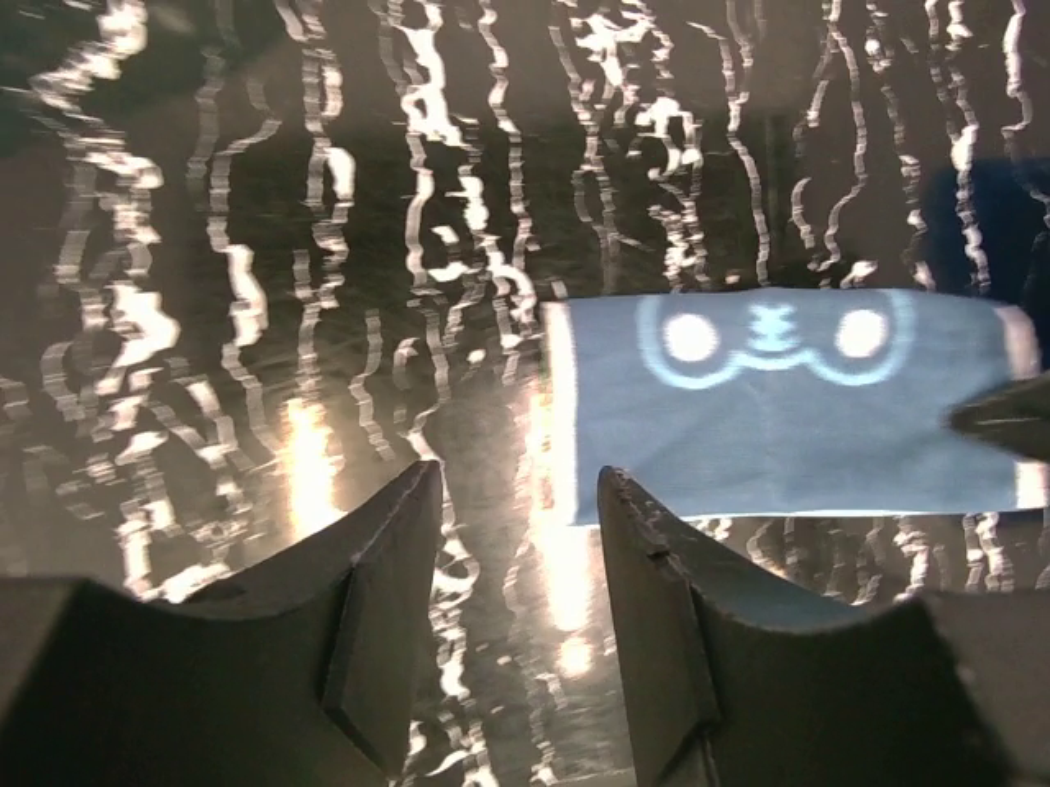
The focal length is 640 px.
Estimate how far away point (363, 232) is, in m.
0.34
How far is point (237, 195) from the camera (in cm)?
33.2
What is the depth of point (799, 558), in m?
0.39
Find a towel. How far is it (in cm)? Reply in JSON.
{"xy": [757, 402], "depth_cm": 35.8}
